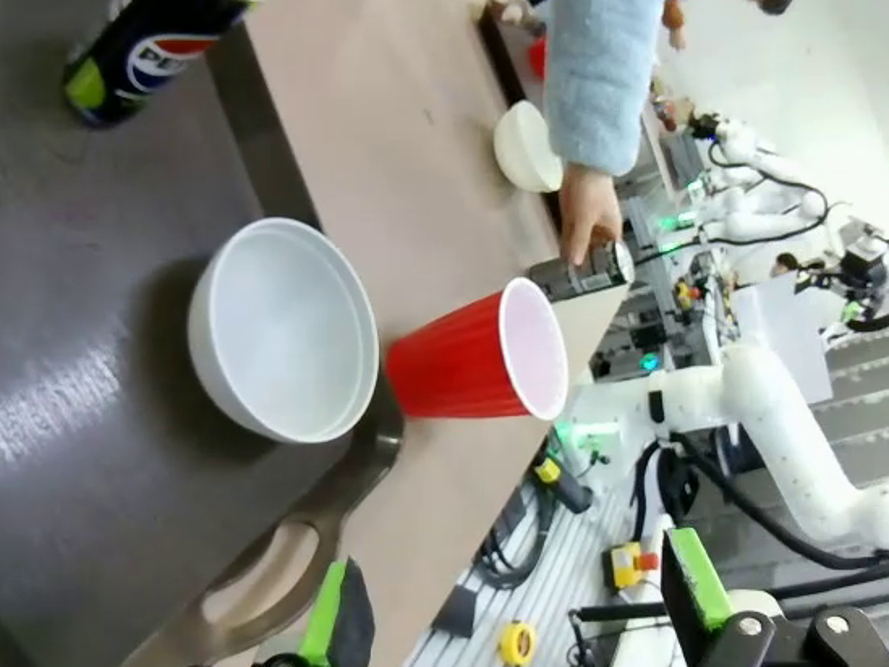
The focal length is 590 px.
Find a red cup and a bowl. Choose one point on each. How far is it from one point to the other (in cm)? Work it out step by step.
Red cup: at (475, 356), depth ≈ 36.5 cm
Bowl: at (285, 331), depth ≈ 30.7 cm
Difference in the image plane ≈ 10.3 cm
Depth difference = 36.5 - 30.7 = 5.8 cm
Distance = √(difference in the image plane² + depth difference²) = √(10.3² + 5.8²) = 11.8 cm
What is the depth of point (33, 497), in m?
0.178
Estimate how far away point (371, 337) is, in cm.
32.1
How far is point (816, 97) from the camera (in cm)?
382.6
